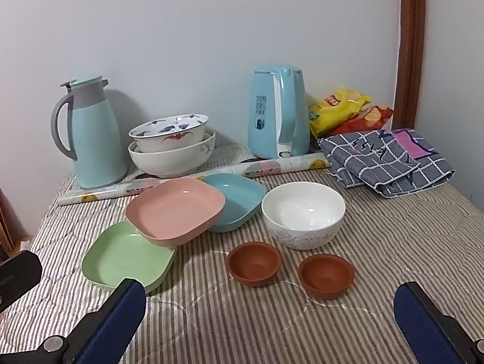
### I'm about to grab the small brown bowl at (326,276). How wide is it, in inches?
2.8 in.

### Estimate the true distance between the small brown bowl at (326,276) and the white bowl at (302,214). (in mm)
126 mm.

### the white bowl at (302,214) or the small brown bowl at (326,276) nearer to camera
The small brown bowl.

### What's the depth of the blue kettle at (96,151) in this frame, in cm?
53.9 cm.

